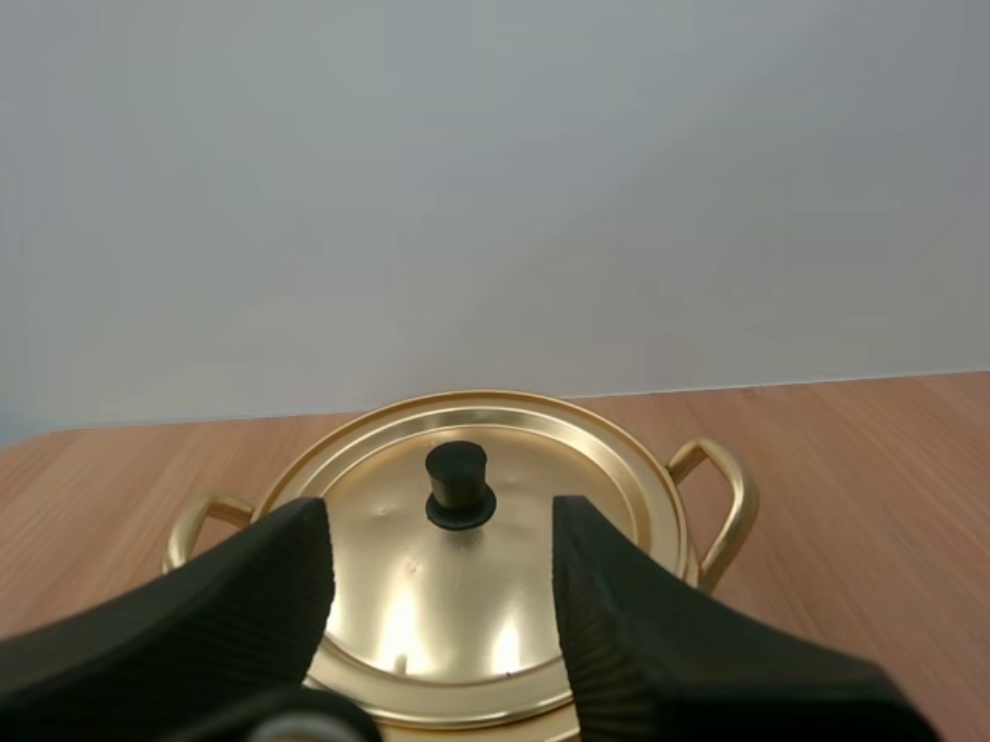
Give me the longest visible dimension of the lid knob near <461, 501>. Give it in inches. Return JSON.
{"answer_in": 1.2}

